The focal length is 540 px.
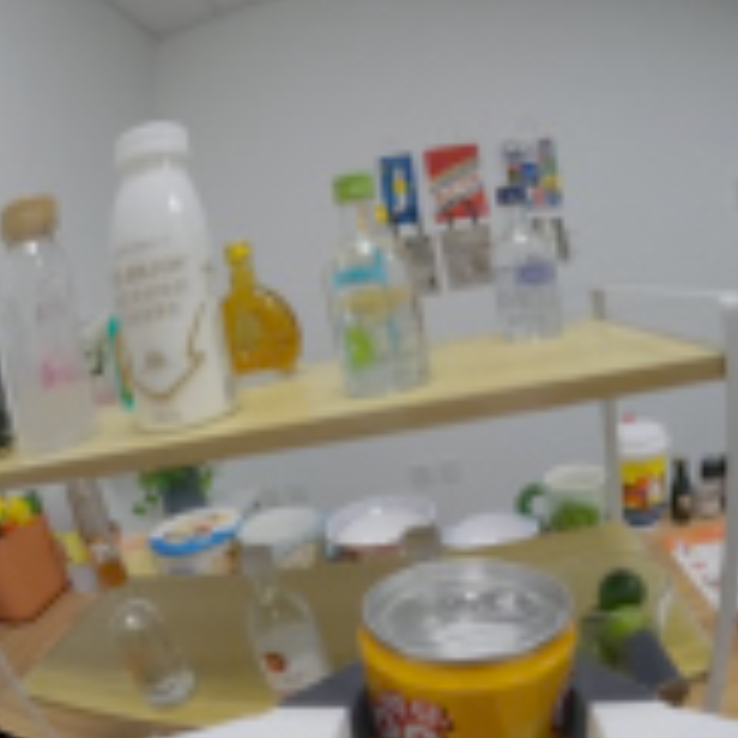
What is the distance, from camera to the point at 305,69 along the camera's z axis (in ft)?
6.358

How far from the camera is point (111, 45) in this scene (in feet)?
5.385

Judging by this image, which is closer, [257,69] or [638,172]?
[638,172]

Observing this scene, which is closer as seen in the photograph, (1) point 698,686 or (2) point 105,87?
(1) point 698,686

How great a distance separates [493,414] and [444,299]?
1845 millimetres

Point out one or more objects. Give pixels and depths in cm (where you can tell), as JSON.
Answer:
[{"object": "white bottle", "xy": [166, 281], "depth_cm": 22.2}, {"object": "wooden shelf", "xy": [565, 378], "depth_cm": 19.0}, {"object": "clear bottles", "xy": [372, 299]}, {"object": "yellow can", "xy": [468, 710], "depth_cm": 8.2}, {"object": "small glasses", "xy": [142, 644]}]

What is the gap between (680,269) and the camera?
1851 mm

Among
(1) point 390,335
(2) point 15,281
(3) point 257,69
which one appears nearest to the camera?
(1) point 390,335

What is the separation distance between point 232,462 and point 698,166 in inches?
92.41

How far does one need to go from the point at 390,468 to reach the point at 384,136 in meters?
1.336

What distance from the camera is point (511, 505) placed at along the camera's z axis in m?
2.089

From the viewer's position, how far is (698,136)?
1747 millimetres

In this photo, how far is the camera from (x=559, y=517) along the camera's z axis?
641 millimetres

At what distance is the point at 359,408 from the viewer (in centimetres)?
20.6

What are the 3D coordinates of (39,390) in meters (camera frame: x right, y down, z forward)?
(-0.181, 0.008, 0.245)

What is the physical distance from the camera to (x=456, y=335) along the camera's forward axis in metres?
2.014

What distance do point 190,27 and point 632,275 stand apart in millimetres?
2271

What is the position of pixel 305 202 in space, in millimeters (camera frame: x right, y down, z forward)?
(-266, -656, 2018)
